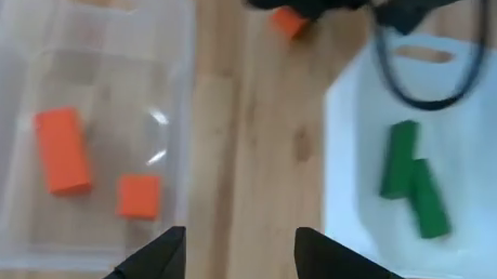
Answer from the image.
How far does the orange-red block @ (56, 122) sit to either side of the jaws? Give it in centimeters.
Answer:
Left: 12.8 cm.
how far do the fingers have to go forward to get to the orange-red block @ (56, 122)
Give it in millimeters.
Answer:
163 mm.
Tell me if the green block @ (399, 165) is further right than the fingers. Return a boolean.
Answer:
True
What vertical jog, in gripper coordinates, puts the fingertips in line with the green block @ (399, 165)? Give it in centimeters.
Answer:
Down: 4.0 cm.
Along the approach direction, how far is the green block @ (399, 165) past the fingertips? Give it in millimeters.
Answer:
216 mm.
